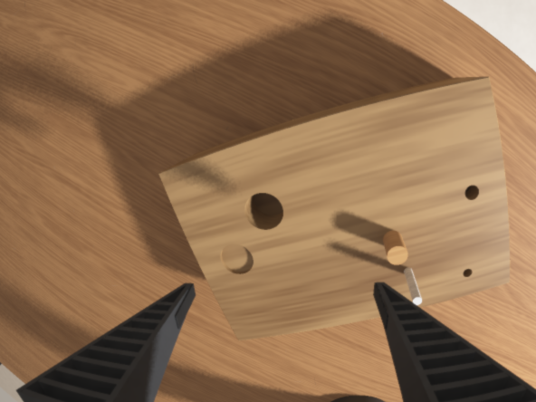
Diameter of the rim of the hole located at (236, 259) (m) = 0.023
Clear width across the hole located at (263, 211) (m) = 0.024
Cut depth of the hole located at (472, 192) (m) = 0.015
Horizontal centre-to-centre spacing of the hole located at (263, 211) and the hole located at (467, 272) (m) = 0.141
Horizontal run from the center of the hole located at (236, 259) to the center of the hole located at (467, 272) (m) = 0.156
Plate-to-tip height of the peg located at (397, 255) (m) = 0.021
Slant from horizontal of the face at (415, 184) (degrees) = 0
